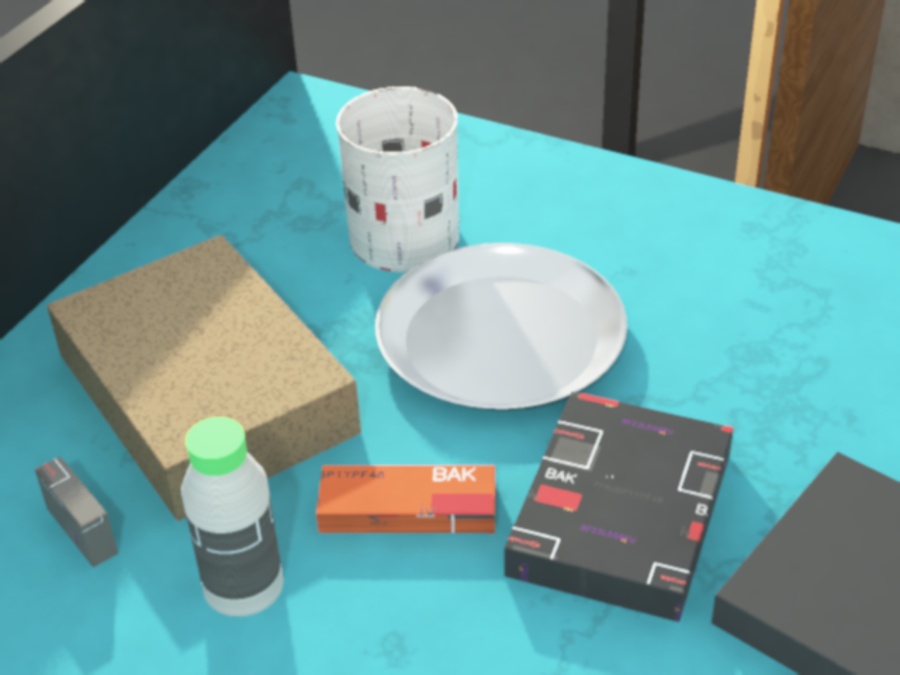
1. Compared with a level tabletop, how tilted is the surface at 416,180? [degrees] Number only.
89
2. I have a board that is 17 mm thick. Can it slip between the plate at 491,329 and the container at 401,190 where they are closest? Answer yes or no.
no
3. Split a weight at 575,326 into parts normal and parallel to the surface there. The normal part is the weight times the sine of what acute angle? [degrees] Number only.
90
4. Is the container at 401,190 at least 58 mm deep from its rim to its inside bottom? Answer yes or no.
yes
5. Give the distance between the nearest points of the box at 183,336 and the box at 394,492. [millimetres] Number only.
24
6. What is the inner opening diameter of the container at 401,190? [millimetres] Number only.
81
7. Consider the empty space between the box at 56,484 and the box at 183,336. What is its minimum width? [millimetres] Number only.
39
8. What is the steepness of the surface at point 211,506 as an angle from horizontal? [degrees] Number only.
67
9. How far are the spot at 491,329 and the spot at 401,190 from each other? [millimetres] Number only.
113
